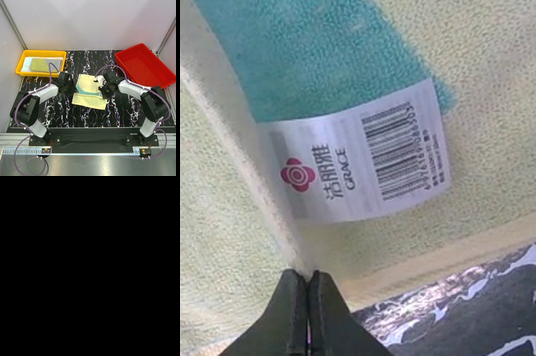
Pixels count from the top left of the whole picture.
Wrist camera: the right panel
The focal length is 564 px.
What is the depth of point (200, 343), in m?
0.188
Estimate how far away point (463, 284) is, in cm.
17.3
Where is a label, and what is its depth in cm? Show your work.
Position in the image: (360, 162)
Opposite edges: (284, 180), (444, 136)
Apparent size = √((444 − 284)² + (180 − 136)²) = 166 px
Real size ≈ 4.5 cm
Depth = focal length × real size ÷ apparent size = 564 × 4.5 ÷ 166 = 15.3 cm
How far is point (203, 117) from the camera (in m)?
0.155
